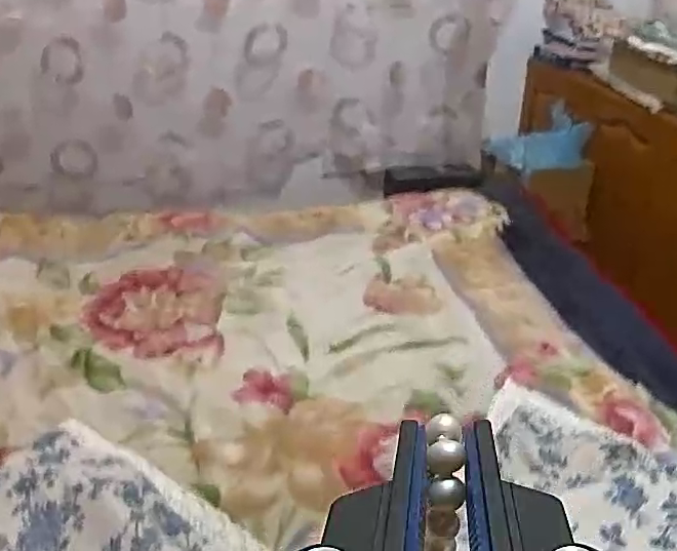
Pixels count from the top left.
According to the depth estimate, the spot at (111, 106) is 1.87m from the camera.
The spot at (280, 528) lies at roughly 0.68m from the camera.
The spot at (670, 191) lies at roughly 1.58m from the camera.
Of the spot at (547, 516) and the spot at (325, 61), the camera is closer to the spot at (547, 516).
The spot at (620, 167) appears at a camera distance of 1.78m.
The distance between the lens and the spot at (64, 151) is 1.88m.
